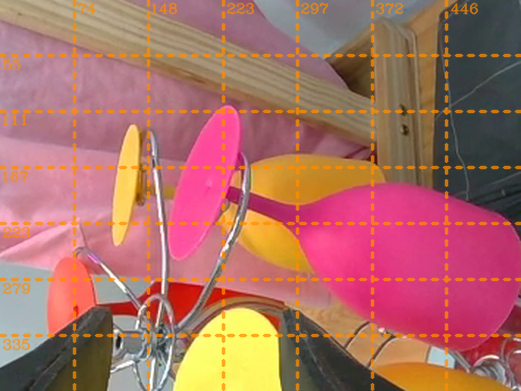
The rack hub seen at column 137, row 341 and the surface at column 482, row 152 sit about 36.8 centimeters from each other.
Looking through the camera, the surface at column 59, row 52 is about 44.9 centimeters away.
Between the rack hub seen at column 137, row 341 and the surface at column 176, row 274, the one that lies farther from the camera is the surface at column 176, row 274.
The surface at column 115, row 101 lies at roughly 47.8 centimeters from the camera.
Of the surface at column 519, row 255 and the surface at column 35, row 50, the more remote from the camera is the surface at column 35, row 50.
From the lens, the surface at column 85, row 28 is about 44.4 centimeters away.
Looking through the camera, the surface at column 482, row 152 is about 53.0 centimeters away.
